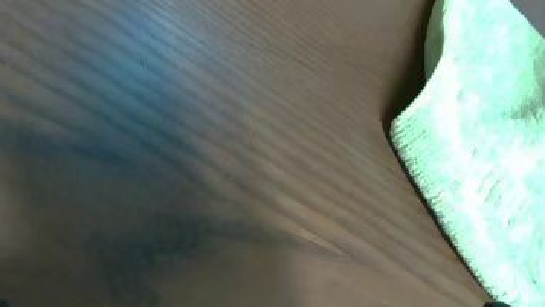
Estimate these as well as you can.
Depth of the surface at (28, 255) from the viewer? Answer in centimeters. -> Approx. 15.0 centimeters
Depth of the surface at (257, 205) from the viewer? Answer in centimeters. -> Approx. 20.9 centimeters
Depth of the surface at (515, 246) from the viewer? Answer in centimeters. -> Approx. 29.8 centimeters
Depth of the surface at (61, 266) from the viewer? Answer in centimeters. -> Approx. 15.5 centimeters
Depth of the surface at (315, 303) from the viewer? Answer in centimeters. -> Approx. 21.4 centimeters
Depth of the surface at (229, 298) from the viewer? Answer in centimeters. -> Approx. 19.0 centimeters
